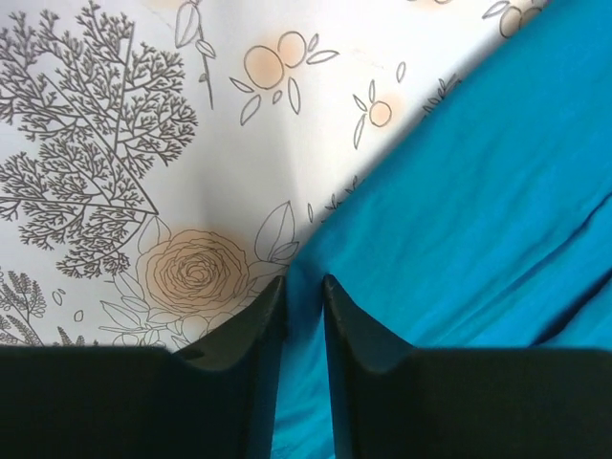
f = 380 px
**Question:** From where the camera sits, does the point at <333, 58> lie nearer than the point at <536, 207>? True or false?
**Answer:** true

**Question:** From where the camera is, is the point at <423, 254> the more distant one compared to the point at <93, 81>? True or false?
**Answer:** true

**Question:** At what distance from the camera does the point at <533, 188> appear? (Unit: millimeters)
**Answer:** ~153 mm

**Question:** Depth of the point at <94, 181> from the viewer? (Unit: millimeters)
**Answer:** ~118 mm

